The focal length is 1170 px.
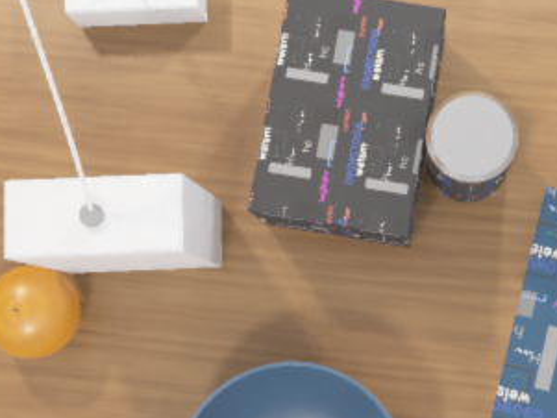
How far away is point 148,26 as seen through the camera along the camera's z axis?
98.6 cm

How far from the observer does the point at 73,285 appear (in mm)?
968

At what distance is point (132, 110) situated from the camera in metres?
0.979

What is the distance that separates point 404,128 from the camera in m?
0.852

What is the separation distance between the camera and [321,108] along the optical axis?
2.827ft

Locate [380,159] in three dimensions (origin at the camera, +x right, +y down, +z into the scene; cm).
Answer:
(7.4, -3.6, 85.1)

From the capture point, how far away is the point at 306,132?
86.1 centimetres

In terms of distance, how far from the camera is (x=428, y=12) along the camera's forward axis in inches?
33.86

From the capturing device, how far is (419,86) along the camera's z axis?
2.802 feet

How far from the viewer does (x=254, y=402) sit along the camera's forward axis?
915 mm

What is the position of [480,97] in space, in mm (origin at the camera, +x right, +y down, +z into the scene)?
(143, -80, 820)
